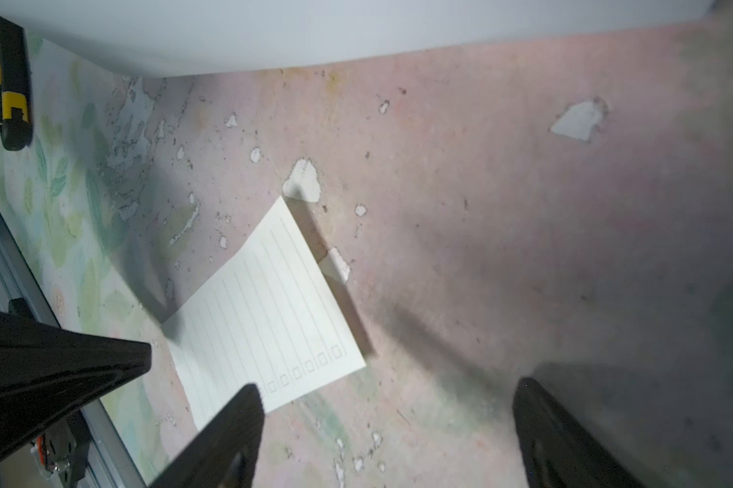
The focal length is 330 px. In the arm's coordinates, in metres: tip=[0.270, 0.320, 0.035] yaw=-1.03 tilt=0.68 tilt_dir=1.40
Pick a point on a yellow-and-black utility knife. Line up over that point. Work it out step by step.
Yellow-and-black utility knife: pixel (13, 76)
Spot straight below the gripper: (415, 362)
Error right in the image ≈ -0.420 m
Error up in the image ≈ 0.158 m
Image right, in the arm's axes = (cos(yaw), sin(yaw)) = (cos(-1.03), sin(-1.03)) = (0.515, -0.857)
Image up, in the arm's axes = (-sin(yaw), cos(yaw)) = (0.857, 0.515)
Move = error right × image right + error up × image up = -0.420 × (0.515, -0.857) + 0.158 × (0.857, 0.515) = (-0.081, 0.441) m
Goal = tip + move = (0.270, 0.320) + (-0.081, 0.441) = (0.189, 0.761) m
Distance to move = √((-0.081)² + 0.441²) = 0.448 m
Lined up before moving (within 0.02 m)? 0.448 ≥ 0.02, so no
